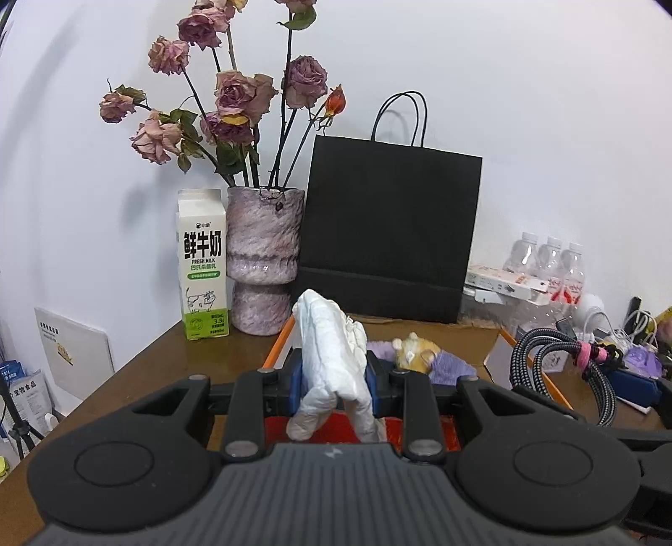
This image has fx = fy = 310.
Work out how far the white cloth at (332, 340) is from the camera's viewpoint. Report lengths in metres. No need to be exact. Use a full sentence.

The white cloth at (332, 340) lies at roughly 0.12 metres from the camera.

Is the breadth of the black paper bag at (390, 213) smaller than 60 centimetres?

Yep.

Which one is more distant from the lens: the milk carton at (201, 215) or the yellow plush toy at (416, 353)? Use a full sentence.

Of the milk carton at (201, 215) and the yellow plush toy at (416, 353), the one farther from the camera is the milk carton.

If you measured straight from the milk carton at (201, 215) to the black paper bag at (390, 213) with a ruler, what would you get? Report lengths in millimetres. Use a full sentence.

Measured in 3D, the distance from the milk carton at (201, 215) to the black paper bag at (390, 213) is 274 millimetres.

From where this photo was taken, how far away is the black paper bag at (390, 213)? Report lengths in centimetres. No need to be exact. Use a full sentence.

Seen from the camera, the black paper bag at (390, 213) lies at a depth of 44 centimetres.

